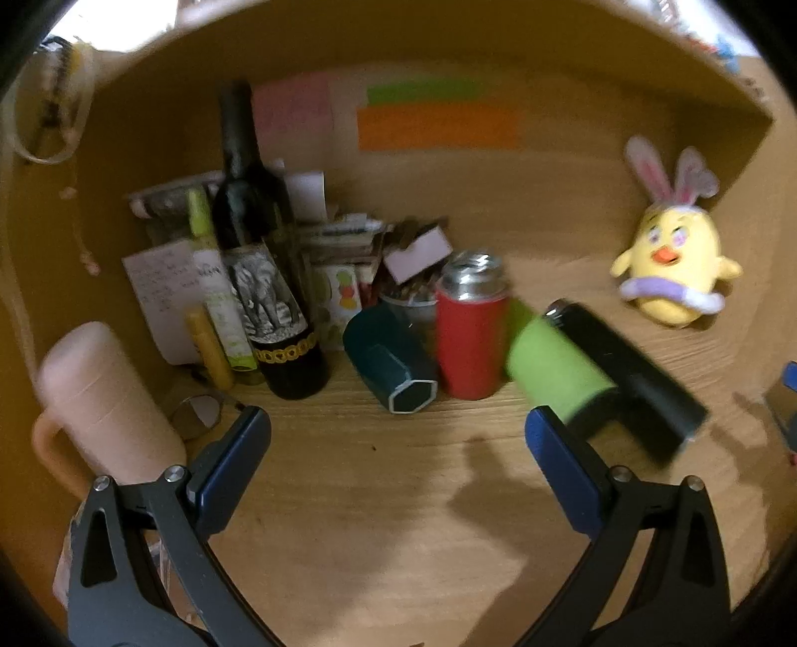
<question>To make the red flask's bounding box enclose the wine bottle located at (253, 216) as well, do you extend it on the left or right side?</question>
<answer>left</answer>
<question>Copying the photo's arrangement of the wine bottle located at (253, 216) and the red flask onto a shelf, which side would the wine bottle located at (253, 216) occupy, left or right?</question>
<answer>left</answer>
